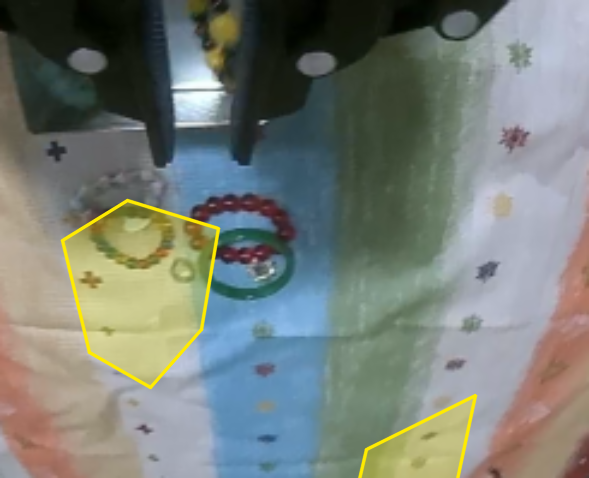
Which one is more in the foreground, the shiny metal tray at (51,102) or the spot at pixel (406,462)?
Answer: The shiny metal tray at (51,102), by the look of it.
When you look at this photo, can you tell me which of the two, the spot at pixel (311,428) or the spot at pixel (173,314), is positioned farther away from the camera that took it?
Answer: The more distant is the spot at pixel (311,428).
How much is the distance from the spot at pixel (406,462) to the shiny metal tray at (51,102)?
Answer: I'd say 21.0 in.
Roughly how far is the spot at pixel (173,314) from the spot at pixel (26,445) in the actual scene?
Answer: 14.1 in
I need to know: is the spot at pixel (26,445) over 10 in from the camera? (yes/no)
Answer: yes
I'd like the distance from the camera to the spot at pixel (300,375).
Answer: Roughly 17.1 in from the viewpoint.
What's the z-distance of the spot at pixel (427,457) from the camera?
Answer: Around 20.3 in.
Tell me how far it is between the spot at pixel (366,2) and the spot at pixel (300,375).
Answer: ~15.9 in
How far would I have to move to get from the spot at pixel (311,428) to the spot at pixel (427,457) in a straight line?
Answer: Looks like 6.5 in.
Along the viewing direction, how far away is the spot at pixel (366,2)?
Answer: 2.6 in, roughly.
